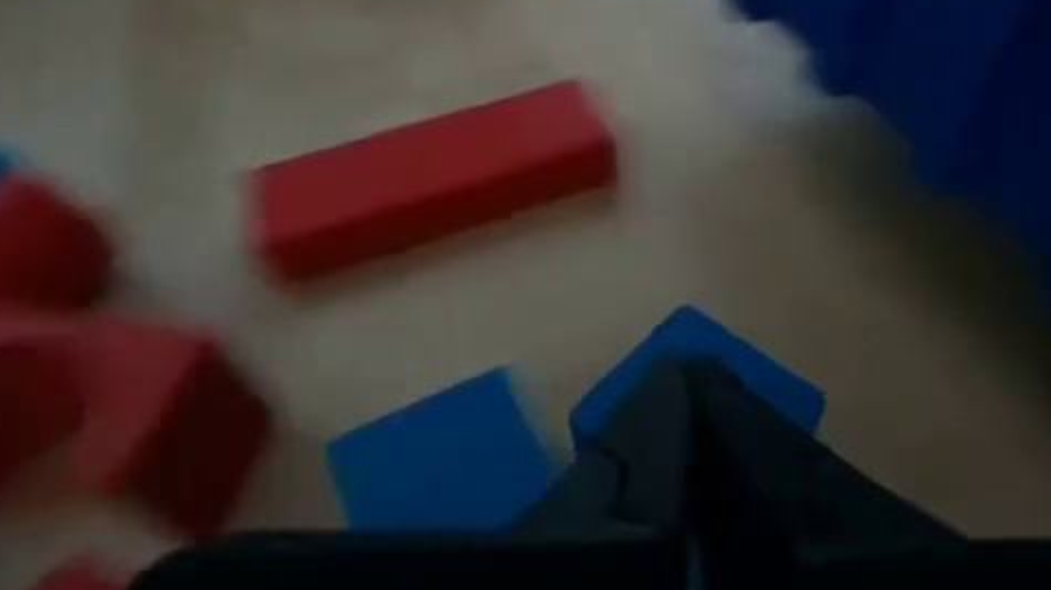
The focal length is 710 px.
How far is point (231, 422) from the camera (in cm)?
12.8
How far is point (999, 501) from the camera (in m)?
0.124
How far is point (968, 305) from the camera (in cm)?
15.0
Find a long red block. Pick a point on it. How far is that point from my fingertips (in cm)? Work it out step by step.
Where the fingertips would meet: pixel (690, 386), depth: about 10.9 cm
Long red block: pixel (435, 178), depth: about 16.3 cm
Forward = object depth - fingertip depth = 16.3 - 10.9 = 5.4 cm
Right of the fingertips: about -5.3 cm
Down from the fingertips: about -3.8 cm
Straight-line distance = sqrt(forward^2 + right^2 + down^2) = sqrt(5.4^2 + (-5.3)^2 + (-3.8)^2) = 8.5 cm
